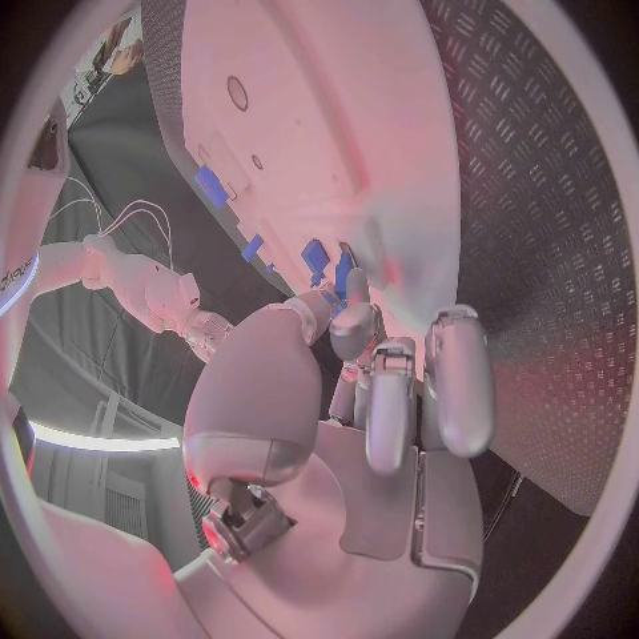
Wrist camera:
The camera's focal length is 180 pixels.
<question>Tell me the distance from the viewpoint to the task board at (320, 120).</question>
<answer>Around 65 millimetres.</answer>
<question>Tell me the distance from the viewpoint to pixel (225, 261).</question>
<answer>Around 1027 millimetres.</answer>
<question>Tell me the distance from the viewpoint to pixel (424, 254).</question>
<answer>Around 94 millimetres.</answer>
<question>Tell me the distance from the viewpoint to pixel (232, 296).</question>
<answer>Around 1142 millimetres.</answer>
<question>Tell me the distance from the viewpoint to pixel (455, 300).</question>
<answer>Around 99 millimetres.</answer>
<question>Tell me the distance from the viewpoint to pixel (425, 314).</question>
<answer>Around 130 millimetres.</answer>
